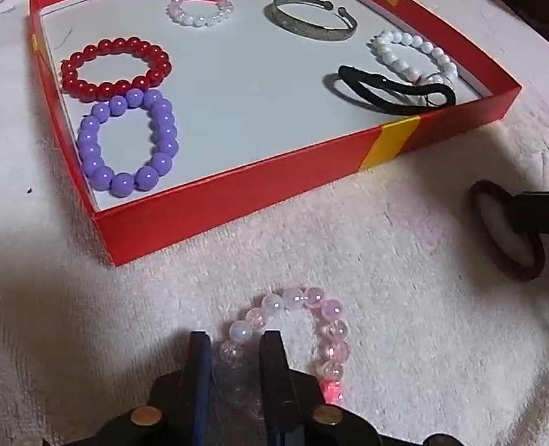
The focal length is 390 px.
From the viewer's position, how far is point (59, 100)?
0.164 metres

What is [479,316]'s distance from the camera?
0.142 meters

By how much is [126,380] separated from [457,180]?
0.176 meters

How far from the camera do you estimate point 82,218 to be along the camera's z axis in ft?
0.472

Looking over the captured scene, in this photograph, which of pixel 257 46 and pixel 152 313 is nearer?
pixel 152 313

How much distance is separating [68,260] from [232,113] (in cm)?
10.1

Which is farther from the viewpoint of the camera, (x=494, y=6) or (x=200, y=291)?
(x=494, y=6)

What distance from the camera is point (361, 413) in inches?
4.55

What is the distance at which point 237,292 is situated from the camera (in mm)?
134

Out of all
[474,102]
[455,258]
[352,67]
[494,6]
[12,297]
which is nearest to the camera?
[12,297]

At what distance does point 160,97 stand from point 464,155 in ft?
0.539

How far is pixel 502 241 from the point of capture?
0.165 metres

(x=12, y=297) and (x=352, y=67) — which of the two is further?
(x=352, y=67)

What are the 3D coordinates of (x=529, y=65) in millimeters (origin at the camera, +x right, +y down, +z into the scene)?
(284, -174, 326)

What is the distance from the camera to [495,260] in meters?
0.158

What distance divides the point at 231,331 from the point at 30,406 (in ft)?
0.248

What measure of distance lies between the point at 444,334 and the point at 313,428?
0.085 metres

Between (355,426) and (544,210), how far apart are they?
0.144 meters

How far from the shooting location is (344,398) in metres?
0.118

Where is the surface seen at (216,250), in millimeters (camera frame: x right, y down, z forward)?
(-22, 10, 142)

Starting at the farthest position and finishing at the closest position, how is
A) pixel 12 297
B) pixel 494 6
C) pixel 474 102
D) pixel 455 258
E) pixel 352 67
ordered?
pixel 494 6 → pixel 352 67 → pixel 474 102 → pixel 455 258 → pixel 12 297

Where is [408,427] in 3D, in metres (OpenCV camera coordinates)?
(0.049, 0.070, 0.114)

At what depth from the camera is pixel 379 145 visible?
16.1cm
